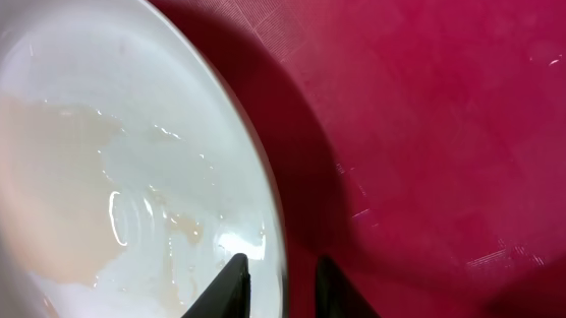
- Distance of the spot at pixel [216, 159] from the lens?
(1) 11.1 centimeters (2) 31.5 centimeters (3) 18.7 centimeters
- 1
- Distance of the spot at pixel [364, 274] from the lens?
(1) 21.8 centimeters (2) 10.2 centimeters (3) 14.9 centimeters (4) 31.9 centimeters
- 2
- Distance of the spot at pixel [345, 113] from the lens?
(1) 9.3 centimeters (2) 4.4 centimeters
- 1
